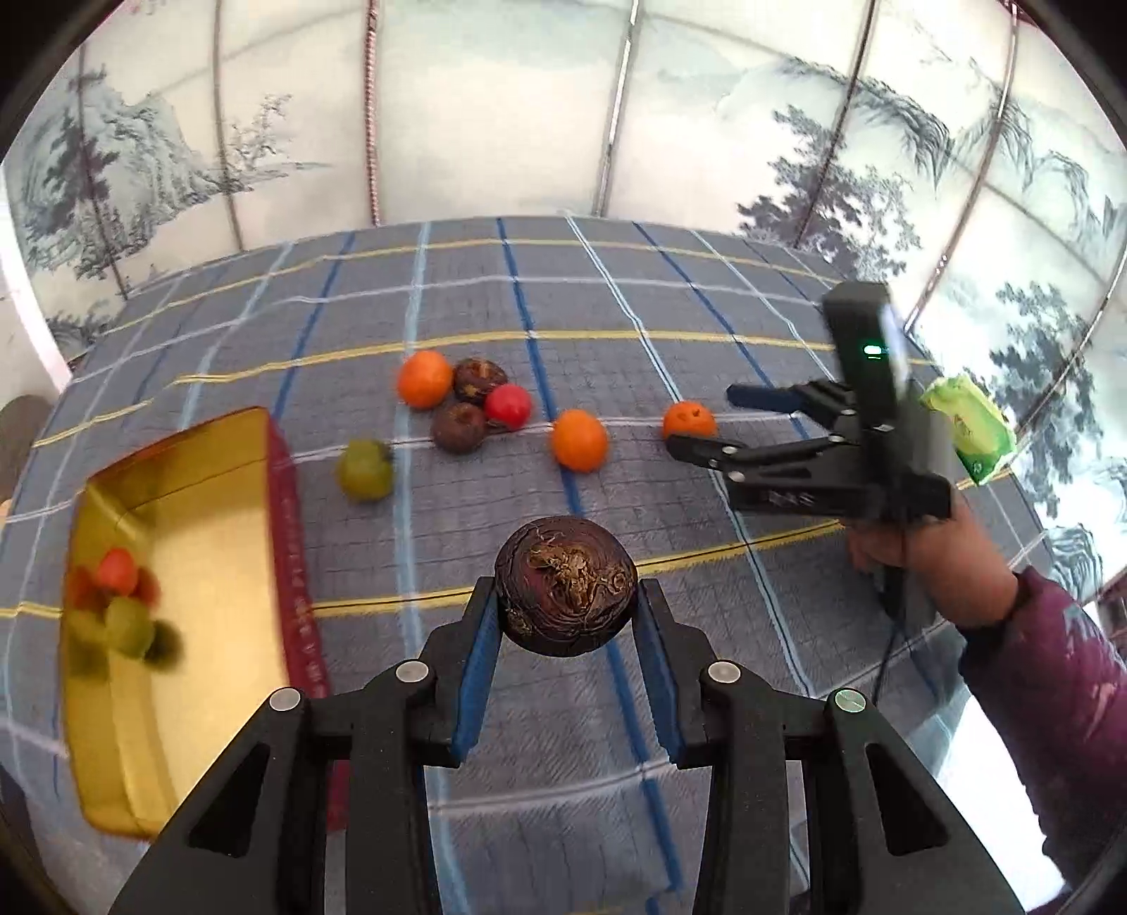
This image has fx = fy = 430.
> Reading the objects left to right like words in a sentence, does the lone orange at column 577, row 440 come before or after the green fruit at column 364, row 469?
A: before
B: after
B: after
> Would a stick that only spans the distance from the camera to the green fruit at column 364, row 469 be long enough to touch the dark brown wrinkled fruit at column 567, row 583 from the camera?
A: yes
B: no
A: yes
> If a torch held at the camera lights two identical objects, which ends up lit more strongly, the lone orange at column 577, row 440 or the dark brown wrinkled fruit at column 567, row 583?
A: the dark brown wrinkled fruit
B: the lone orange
A: the dark brown wrinkled fruit
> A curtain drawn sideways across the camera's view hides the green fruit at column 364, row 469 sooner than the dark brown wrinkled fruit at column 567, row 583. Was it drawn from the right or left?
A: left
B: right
A: left
